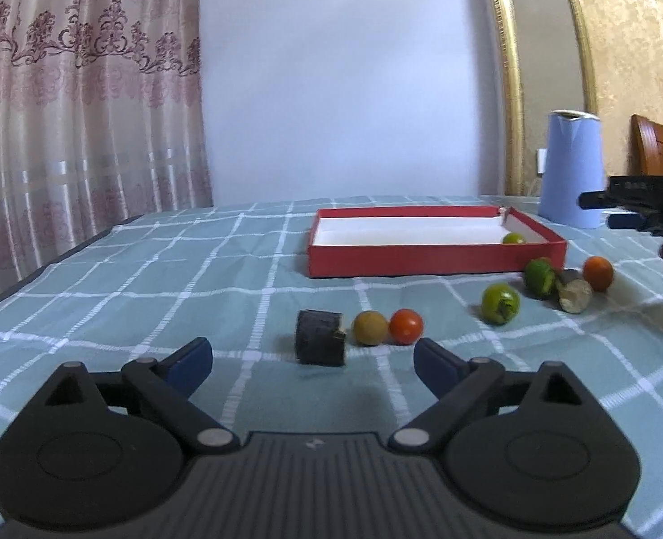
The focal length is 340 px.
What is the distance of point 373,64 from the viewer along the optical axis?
3.496ft

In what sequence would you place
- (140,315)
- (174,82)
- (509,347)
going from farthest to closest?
(174,82)
(140,315)
(509,347)

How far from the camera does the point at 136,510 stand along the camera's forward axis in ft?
0.12

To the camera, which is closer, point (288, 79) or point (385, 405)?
point (385, 405)

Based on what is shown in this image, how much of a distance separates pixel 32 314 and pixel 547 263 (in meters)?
0.55

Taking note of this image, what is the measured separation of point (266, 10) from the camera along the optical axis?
1039mm

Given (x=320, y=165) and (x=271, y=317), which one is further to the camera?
(x=320, y=165)

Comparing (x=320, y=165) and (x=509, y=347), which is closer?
(x=509, y=347)

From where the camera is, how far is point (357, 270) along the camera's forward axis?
0.34 m

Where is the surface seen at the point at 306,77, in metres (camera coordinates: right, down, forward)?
(-0.087, -0.731, 1.126)

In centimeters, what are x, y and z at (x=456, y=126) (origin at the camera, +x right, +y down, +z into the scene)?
(46.5, -51.6, 109.0)

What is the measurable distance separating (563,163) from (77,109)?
126.2cm

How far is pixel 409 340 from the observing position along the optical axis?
22.7 centimetres

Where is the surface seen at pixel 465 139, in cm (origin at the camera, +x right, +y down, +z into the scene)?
(49.8, -47.2, 110.0)

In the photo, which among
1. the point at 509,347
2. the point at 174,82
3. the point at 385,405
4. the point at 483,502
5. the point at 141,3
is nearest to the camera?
the point at 483,502

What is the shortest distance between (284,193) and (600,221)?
1.10 meters

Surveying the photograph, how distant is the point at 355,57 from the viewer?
41.96 inches

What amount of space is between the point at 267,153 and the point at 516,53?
1029mm

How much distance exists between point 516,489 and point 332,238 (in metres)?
0.43

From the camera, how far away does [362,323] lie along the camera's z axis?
0.23 m

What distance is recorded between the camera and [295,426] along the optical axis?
15.9cm

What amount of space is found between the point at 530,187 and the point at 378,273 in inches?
38.74

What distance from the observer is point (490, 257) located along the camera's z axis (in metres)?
0.33
